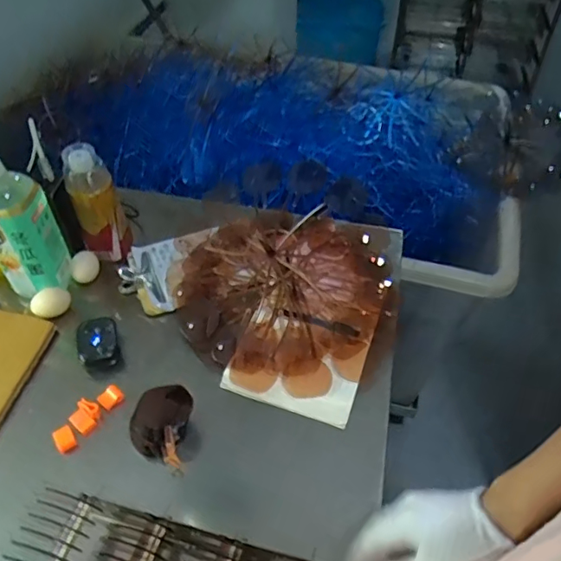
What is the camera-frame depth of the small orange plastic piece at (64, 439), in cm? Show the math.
Edges: (58, 428), (71, 451)
Actual size parallel to the image plane ≈ 3.2 cm
Size in the image = √((71 - 58)² + (451 - 428)²) = 26 px
Focal length ≈ 510 px
Distance from the camera = focal length · actual size / size in the image = 510 · 3.2 / 26 = 62.8 cm
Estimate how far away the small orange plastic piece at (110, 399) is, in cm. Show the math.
Edges: (101, 406), (119, 388)
Actual size parallel to the image plane ≈ 3.3 cm
Size in the image = √((119 - 101)² + (406 - 388)²) = 25 px
Distance from the camera = focal length · actual size / size in the image = 510 · 3.3 / 25 = 67.3 cm
